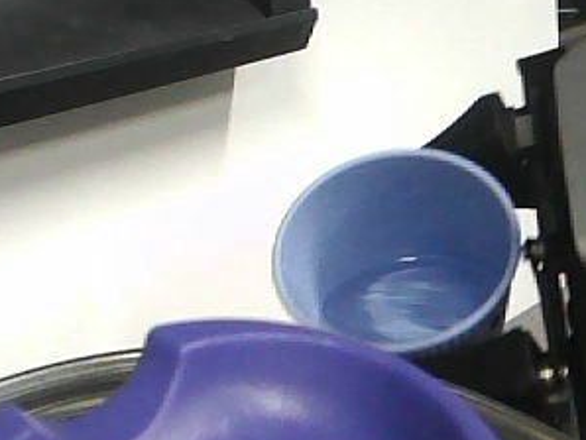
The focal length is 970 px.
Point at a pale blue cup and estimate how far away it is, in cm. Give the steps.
Pixel: (398, 244)
Edges: (283, 219), (512, 274)
Size in pixels = sqrt((512 - 283)^2 + (274 - 219)^2) = 236 px
Real size ≈ 8.1 cm
Distance = focal length * real size / size in pixels = 970 * 8.1 / 236 = 33.3 cm
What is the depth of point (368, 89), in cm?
72.5
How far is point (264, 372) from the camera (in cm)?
11.5
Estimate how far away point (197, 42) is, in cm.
51.7
